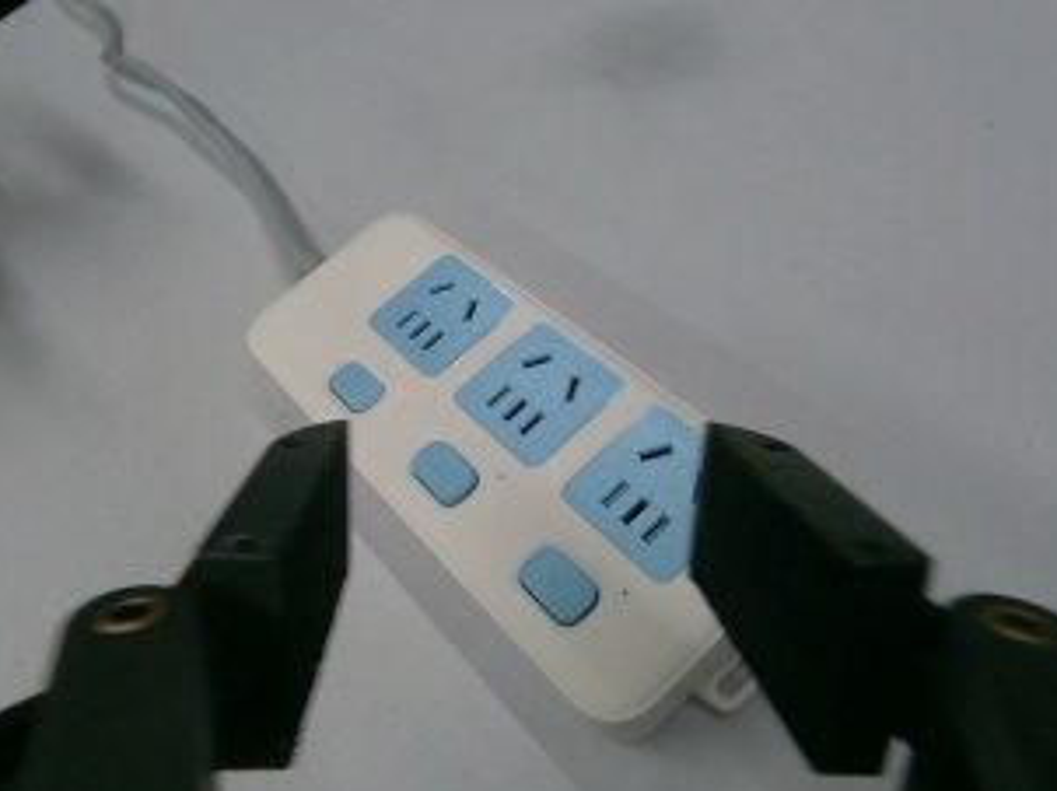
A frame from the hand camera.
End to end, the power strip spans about 174 millimetres.
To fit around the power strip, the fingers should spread 68 millimetres.
